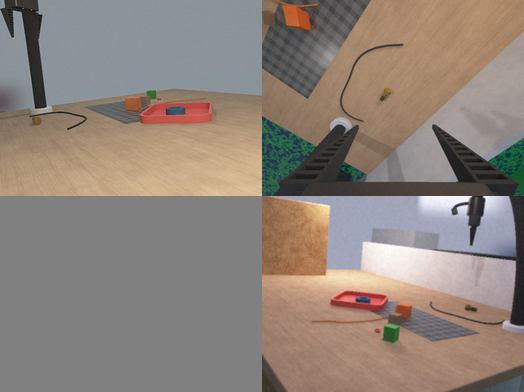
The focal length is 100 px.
Of the two, the spot at [444, 55] and the spot at [282, 164], the one nearest the camera is the spot at [444, 55].
The camera depth at the bolt at [385, 94] is three hundred ninety-two millimetres.
Of the spot at [415, 132] and the block at [296, 17], the one sitting further away is the spot at [415, 132].
The distance between the lens and the spot at [384, 51] is three hundred sixty-three millimetres.
The range from the camera to the spot at [422, 165] is three hundred twenty-five millimetres.
The spot at [503, 123] is at a depth of two hundred twenty-five millimetres.
